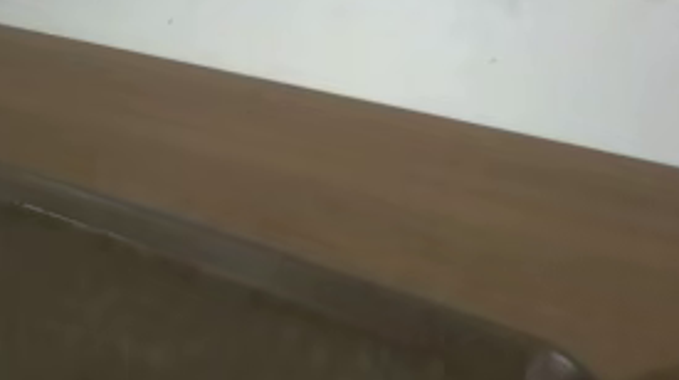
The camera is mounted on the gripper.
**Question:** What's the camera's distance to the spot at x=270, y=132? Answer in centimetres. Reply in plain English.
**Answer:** The camera is separated from the spot at x=270, y=132 by 58.4 cm.

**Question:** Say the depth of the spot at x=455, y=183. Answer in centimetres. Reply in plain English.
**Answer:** The z-distance from the camera to the spot at x=455, y=183 is 55.2 cm.

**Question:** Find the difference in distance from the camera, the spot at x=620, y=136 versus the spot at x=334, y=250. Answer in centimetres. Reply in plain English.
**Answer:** The range offset of the spot at x=620, y=136 beyond the spot at x=334, y=250 is 15.9 cm.

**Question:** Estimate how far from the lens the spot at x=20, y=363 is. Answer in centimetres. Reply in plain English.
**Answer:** The distance between the lens and the spot at x=20, y=363 is 34.0 cm.

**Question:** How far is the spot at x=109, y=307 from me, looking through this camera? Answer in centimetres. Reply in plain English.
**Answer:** The spot at x=109, y=307 appears at a camera distance of 38.3 cm.

